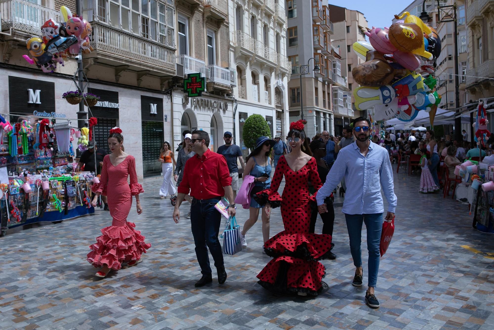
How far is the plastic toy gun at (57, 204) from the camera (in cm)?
883.6
